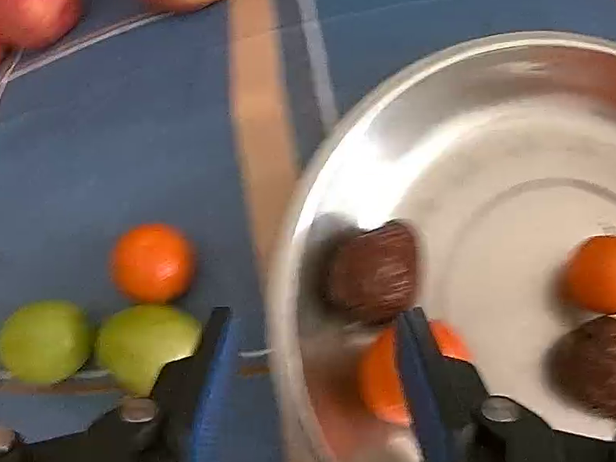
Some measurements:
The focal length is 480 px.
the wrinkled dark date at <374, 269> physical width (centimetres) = 3.3
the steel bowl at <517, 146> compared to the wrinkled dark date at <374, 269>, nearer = wrinkled dark date
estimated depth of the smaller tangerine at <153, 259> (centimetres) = 19.0
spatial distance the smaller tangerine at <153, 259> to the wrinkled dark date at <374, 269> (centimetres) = 9.1
